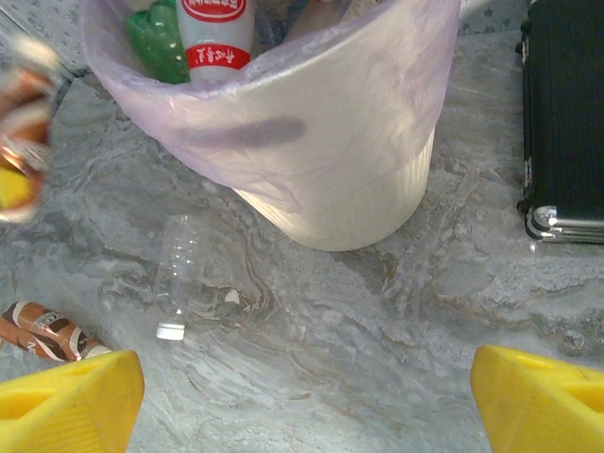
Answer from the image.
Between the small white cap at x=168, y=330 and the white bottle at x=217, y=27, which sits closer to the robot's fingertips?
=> the white bottle
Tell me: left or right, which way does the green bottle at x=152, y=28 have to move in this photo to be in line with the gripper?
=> right
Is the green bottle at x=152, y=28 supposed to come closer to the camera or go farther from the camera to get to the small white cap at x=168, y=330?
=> farther
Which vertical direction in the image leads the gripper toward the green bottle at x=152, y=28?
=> up
